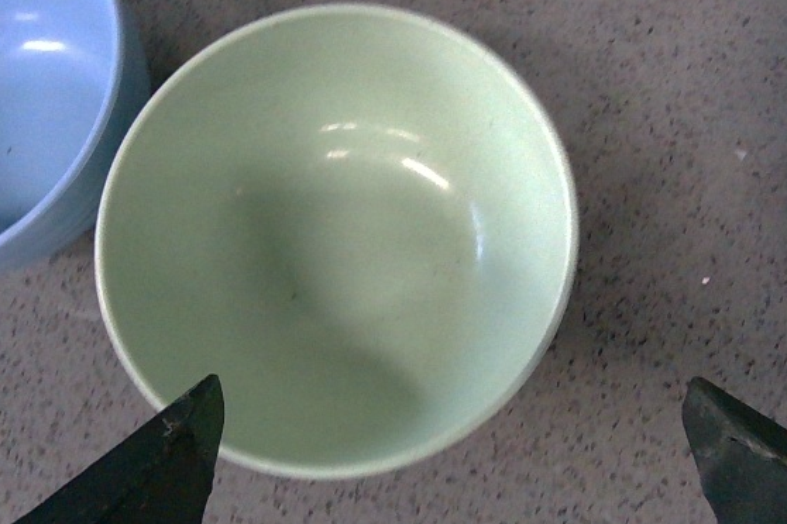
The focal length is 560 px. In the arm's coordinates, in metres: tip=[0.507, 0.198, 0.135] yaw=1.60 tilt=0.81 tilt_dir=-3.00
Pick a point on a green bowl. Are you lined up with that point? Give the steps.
Green bowl: at (339, 228)
Spot straight below the gripper: (445, 401)
Offset right in the image ≈ -0.040 m
Offset up in the image ≈ 0.065 m
Image right, in the arm's axes = (cos(yaw), sin(yaw)) = (cos(1.60), sin(1.60)) = (-0.029, 1.000)
Image up, in the arm's axes = (-sin(yaw), cos(yaw)) = (-1.000, -0.029)
Move = offset right × image right + offset up × image up = -0.040 × (-0.029, 1.000) + 0.065 × (-1.000, -0.029) = (-0.064, -0.042) m
New position = tip + move = (0.507, 0.198) + (-0.064, -0.042) = (0.443, 0.156) m
Length of the move = √((-0.064)² + (-0.042)²) = 0.077 m
Lined up (within 0.02 m)? 0.077 ≥ 0.02, so no
